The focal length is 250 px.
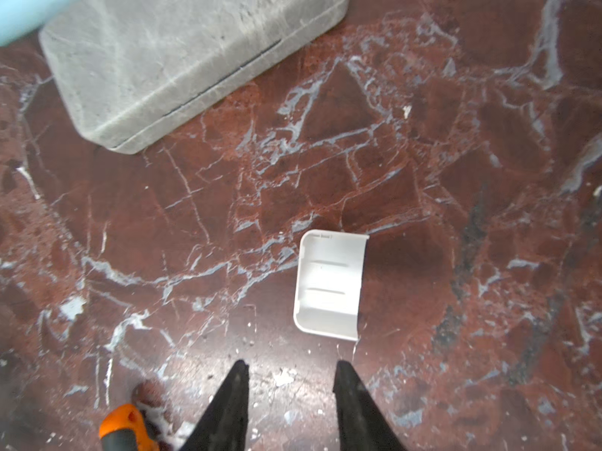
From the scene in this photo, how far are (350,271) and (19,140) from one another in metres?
0.248

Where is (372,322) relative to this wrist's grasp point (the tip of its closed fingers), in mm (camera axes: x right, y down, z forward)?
(48, 3, 59)

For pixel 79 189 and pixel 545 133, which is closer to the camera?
pixel 545 133

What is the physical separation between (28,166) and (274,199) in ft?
0.602

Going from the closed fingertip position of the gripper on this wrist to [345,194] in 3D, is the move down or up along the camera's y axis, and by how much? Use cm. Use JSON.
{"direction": "up", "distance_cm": 6.8}

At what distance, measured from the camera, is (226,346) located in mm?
162

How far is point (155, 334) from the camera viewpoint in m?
0.167

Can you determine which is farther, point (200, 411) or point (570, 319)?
point (200, 411)

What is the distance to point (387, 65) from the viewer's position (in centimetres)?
14.7

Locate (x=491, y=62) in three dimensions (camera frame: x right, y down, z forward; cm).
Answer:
(10.1, -8.1, 14.1)

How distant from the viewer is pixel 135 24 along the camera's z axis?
12.5cm

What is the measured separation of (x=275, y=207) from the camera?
156 millimetres

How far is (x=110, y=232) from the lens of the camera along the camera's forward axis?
0.169m

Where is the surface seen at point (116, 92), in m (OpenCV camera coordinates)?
(-0.096, -0.065, 0.128)

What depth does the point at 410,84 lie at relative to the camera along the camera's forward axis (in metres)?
0.146

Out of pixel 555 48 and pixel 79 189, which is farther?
pixel 79 189

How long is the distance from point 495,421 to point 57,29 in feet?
1.027

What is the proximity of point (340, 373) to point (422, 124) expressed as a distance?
0.128 metres

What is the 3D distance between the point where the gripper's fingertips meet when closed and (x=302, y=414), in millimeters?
88

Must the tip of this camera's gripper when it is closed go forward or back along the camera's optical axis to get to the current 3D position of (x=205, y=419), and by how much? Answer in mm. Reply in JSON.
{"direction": "back", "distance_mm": 30}

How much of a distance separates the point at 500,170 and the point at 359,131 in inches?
3.05

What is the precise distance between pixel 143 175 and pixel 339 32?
0.485ft

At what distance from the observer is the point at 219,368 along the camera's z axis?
16.3 cm

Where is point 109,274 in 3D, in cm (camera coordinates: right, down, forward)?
(-13.4, 3.2, 17.0)

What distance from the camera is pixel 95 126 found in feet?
0.427
